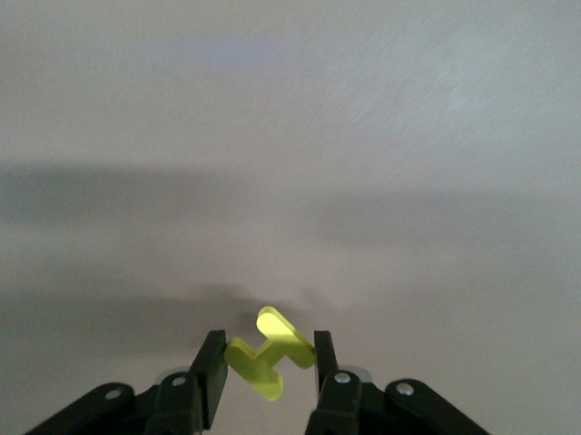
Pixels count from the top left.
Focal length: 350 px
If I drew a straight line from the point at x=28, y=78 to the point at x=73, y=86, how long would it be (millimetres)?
21 millimetres
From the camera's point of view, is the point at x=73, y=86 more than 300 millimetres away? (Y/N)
N
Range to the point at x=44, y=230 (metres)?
0.189 metres
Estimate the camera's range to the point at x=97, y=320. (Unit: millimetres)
203 millimetres
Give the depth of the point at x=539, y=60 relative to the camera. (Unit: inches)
7.2 inches
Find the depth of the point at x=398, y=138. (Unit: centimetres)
18.9 centimetres
